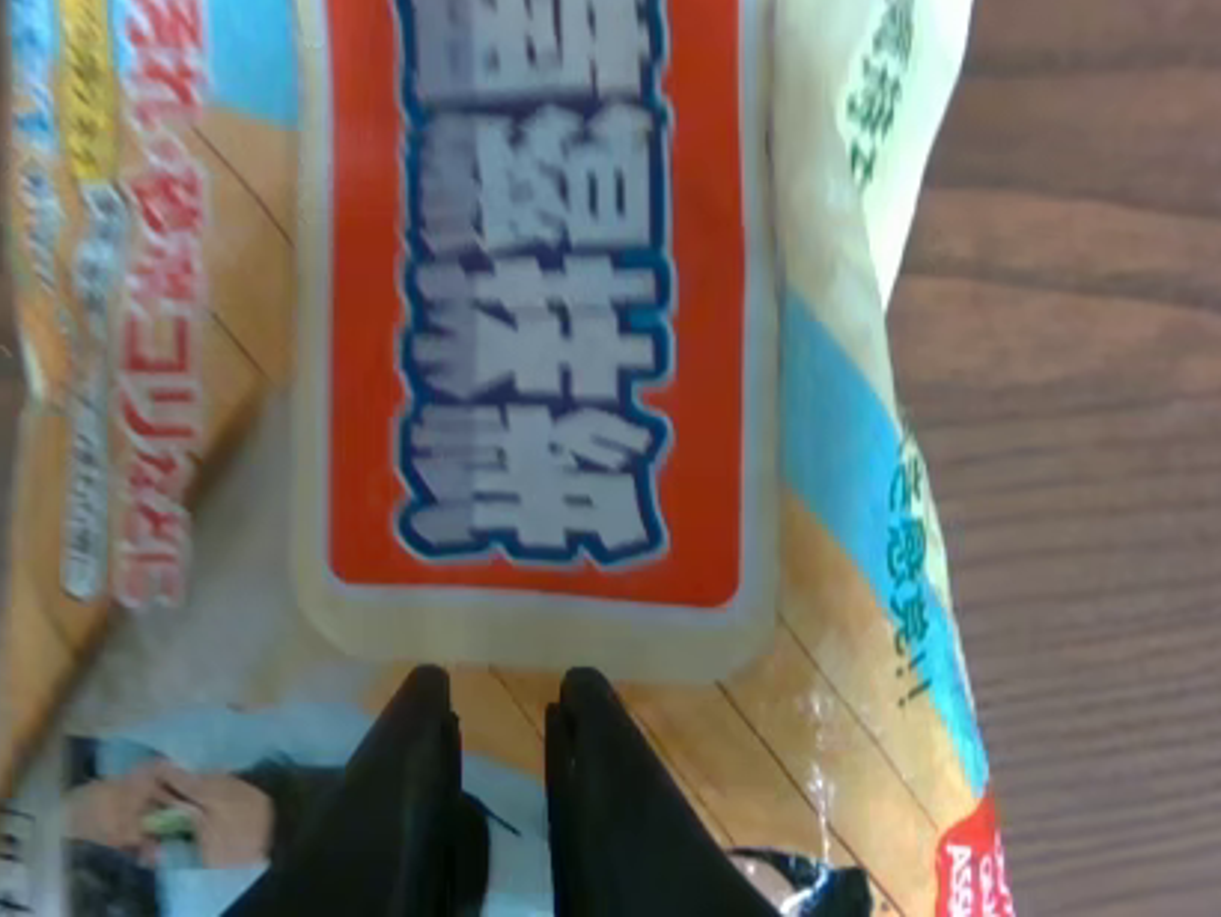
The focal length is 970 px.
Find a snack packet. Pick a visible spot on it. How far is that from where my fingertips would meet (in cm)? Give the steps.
Where the fingertips would meet: at (486, 725), depth ≈ 9.5 cm
Snack packet: at (477, 108), depth ≈ 9.2 cm
Forward = object depth − fingertip depth = 9.2 − 9.5 = -0.3 cm
Right of the fingertips ≈ -0.1 cm
Down from the fingertips ≈ -6.0 cm
Total distance = √(forward² + right² + down²) = √((-0.3)² + (-0.1)² + (-6.0)²) = 6.0 cm
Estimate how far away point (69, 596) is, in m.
0.10
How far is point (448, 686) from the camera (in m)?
0.10
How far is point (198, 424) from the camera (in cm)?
9.7
